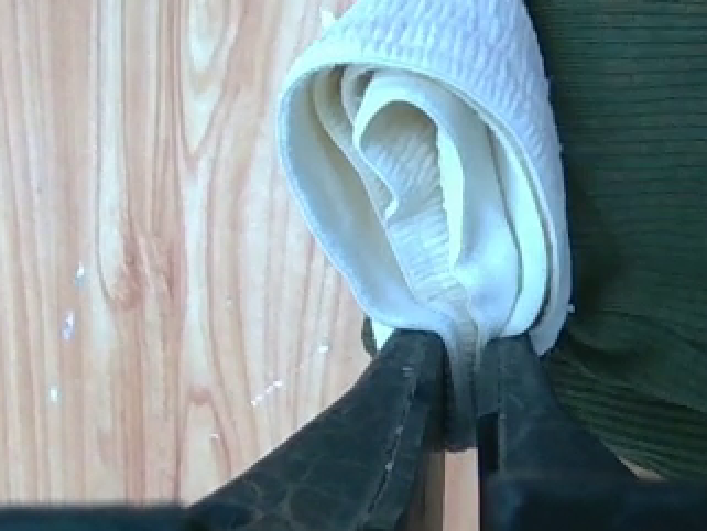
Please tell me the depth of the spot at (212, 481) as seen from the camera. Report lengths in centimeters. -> 20.2
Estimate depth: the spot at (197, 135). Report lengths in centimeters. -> 18.4
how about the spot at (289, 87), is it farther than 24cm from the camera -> no
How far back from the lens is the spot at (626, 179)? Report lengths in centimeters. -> 14.8
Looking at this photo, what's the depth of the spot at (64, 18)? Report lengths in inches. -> 7.4
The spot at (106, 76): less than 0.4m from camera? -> yes
